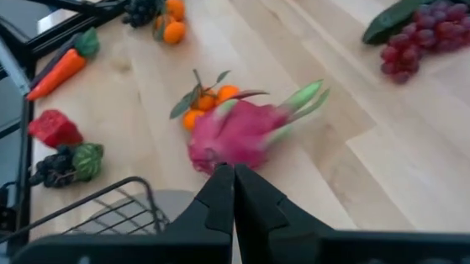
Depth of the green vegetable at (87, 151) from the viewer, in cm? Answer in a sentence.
From the viewpoint of this photo, the green vegetable at (87, 151) is 39.4 centimeters away.
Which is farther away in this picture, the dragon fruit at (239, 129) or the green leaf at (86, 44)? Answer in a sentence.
From the camera's viewpoint, the farther of the dragon fruit at (239, 129) and the green leaf at (86, 44) is the green leaf.
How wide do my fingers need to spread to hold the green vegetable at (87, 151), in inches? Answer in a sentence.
The physical width of the green vegetable at (87, 151) comes out to 1.6 inches.
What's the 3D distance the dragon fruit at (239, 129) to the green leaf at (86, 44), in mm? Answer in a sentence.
Between the dragon fruit at (239, 129) and the green leaf at (86, 44), the distance is 434 millimeters.
